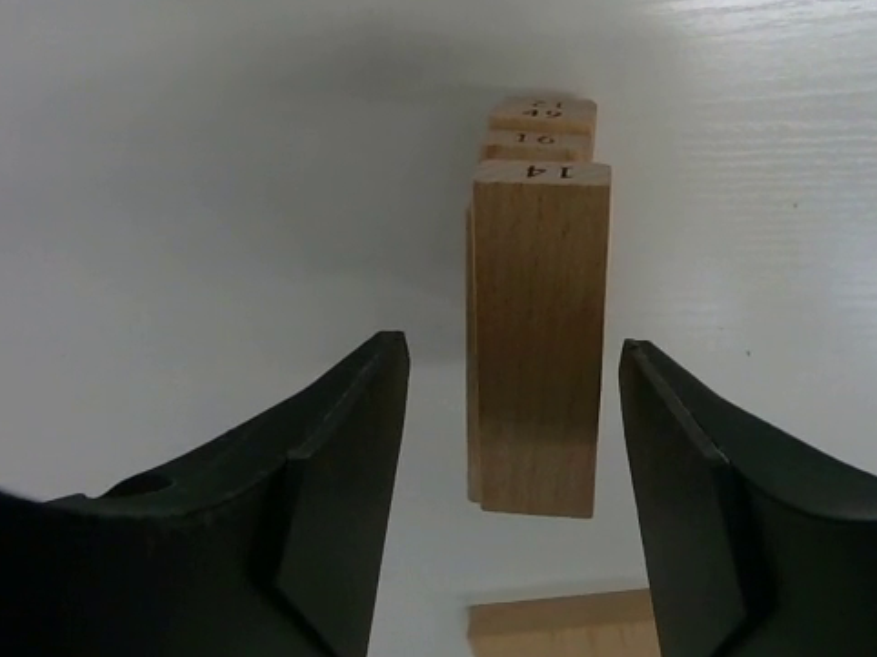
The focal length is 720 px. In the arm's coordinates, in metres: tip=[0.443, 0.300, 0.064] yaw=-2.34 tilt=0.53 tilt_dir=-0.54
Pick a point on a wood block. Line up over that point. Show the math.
Wood block: pixel (537, 212)
Going straight down, the gripper lands at: (507, 351)
Error right in the picture ~ 0.007 m
Error up in the picture ~ 0.033 m
Picture right, in the arm's axes = (cos(yaw), sin(yaw)) = (cos(-2.34), sin(-2.34)) = (-0.696, -0.718)
Picture up, in the arm's axes = (-sin(yaw), cos(yaw)) = (0.718, -0.696)
Move = error right * picture right + error up * picture up = 0.007 * (-0.696, -0.718) + 0.033 * (0.718, -0.696) = (0.019, -0.028) m
Target = tip + move = (0.443, 0.300) + (0.019, -0.028) = (0.462, 0.272) m
Length of the move = sqrt(0.019**2 + (-0.028)**2) = 0.034 m
Lined up already (within 0.02 m)? 0.034 >= 0.02, so no
